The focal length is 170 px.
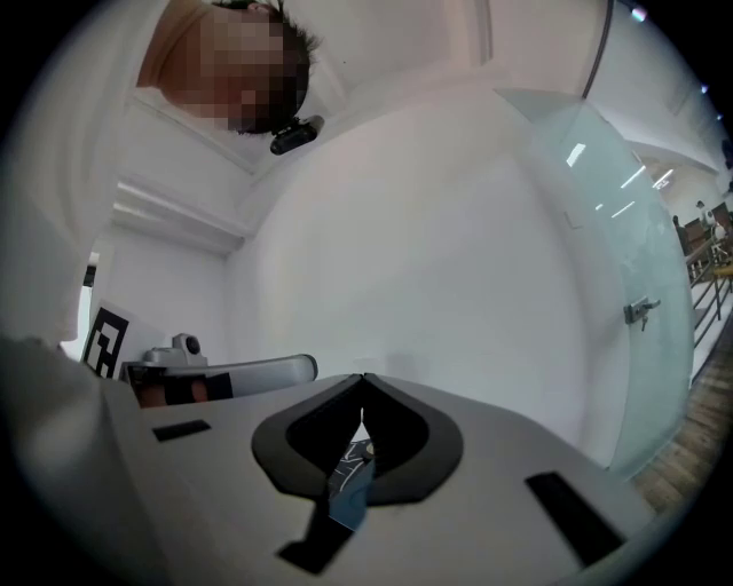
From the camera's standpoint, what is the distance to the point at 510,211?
55.7 cm

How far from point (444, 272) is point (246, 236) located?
1414mm

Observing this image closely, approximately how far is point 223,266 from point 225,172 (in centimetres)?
107.8

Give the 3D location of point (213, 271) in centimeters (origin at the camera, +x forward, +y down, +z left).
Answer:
(121.2, -16.1, 132.9)

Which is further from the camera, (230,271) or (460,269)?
(230,271)

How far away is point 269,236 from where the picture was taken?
1112 millimetres

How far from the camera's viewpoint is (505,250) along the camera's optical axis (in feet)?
1.832

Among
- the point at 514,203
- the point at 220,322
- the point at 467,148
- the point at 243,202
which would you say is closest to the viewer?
the point at 514,203

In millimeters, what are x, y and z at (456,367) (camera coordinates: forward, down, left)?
(581, 294, -339)

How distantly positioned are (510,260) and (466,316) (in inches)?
11.00

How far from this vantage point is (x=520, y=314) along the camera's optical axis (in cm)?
51.3

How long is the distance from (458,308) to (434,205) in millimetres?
452

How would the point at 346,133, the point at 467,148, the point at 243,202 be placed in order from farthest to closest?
the point at 243,202 > the point at 346,133 > the point at 467,148

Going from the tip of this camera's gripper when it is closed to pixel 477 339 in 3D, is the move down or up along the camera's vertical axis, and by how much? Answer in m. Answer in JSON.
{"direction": "down", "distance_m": 0.129}

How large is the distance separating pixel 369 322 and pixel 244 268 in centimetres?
112.3

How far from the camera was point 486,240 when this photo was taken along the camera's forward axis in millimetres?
592

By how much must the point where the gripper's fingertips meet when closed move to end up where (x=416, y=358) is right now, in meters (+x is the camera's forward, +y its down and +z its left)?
(0.540, 0.219, -0.203)

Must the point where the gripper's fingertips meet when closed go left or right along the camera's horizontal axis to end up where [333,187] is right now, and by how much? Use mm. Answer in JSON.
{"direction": "left", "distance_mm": 188}

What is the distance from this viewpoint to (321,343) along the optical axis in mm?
827

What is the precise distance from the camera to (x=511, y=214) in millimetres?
554

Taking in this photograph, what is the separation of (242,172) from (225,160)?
248mm

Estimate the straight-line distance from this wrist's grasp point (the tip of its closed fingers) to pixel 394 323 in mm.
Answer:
611

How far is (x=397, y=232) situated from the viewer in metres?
0.742

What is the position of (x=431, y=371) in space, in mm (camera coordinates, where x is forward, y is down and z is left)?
(616, 316, -251)

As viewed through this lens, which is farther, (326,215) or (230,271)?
(230,271)

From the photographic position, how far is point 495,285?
564 millimetres

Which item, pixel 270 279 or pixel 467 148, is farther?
pixel 270 279
